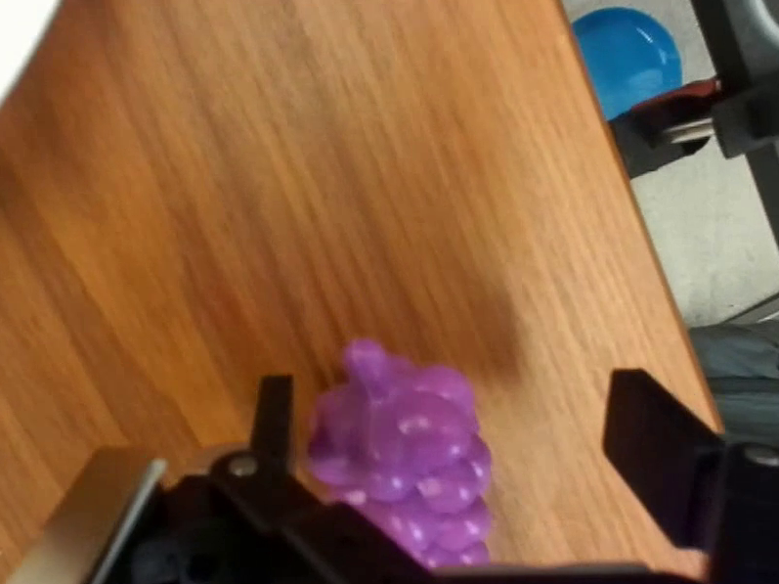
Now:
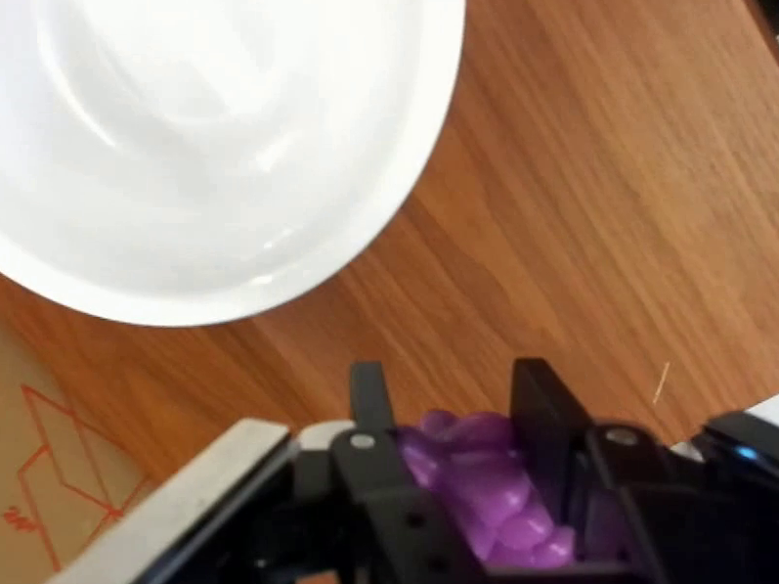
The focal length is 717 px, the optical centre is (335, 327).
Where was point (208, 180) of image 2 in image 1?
out of view
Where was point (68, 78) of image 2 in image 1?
out of view
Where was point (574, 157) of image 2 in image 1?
[327, 229]
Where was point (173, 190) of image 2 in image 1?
out of view
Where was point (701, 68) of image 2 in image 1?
[515, 134]
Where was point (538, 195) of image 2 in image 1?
[266, 278]
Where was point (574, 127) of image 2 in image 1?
[331, 182]
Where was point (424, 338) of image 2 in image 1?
[44, 501]
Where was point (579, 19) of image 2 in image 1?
[353, 18]
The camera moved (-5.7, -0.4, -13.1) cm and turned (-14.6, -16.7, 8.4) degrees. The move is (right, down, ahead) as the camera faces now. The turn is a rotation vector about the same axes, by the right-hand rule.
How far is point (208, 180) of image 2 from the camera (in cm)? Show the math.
Same point in image 1: out of view, so can't triangulate
Estimated depth ≈ 31.2 cm
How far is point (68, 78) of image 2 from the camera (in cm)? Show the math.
Same point in image 1: out of view, so can't triangulate
Estimated depth ≈ 30.3 cm
